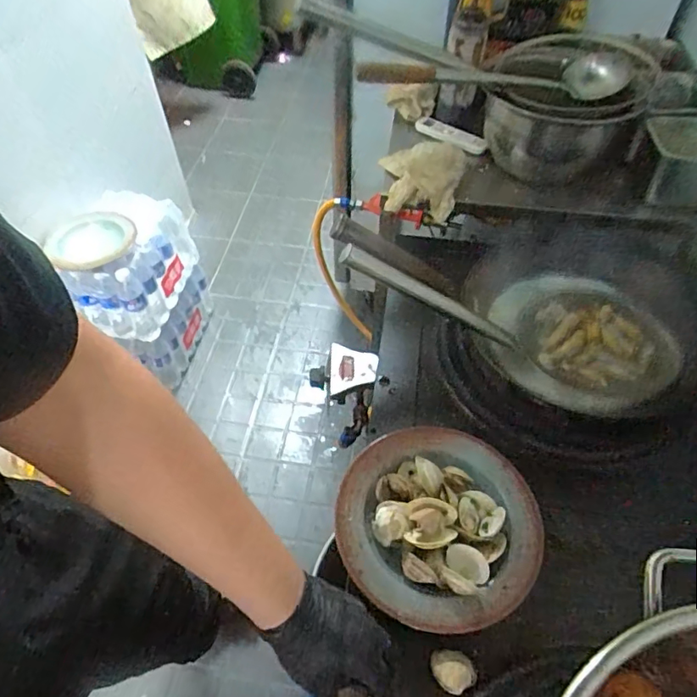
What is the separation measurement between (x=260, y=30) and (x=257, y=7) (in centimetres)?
12.8

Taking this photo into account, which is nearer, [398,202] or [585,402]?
[585,402]

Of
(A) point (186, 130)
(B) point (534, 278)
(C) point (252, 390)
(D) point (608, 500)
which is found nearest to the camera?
(D) point (608, 500)

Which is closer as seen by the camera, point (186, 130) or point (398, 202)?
point (398, 202)

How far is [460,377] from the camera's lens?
710 mm

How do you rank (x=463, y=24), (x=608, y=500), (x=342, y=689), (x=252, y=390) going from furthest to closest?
(x=252, y=390), (x=463, y=24), (x=608, y=500), (x=342, y=689)

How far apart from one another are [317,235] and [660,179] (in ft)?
2.509

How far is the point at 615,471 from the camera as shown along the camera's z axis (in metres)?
0.616

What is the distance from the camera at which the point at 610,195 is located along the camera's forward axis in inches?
33.05

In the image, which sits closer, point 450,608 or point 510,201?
point 450,608

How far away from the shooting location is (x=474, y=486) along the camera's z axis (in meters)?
0.591

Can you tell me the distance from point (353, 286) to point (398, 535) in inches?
42.83

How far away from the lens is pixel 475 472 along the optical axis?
0.600 meters

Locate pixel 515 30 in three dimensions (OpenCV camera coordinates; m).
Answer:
(0.322, -0.613, 1.007)

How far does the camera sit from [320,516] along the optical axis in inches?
50.94

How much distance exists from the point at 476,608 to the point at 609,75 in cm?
83.9

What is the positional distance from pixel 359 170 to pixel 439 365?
0.708m

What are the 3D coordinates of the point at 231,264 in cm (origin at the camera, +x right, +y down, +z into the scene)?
(-41.2, -29.3, 183.0)

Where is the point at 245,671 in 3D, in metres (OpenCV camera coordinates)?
(-0.218, 0.684, 1.105)

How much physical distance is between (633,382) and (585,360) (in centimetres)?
6.2

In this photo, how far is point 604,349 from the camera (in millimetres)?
698

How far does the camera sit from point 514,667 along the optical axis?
1.639 feet

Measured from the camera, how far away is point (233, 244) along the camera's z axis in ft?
6.145
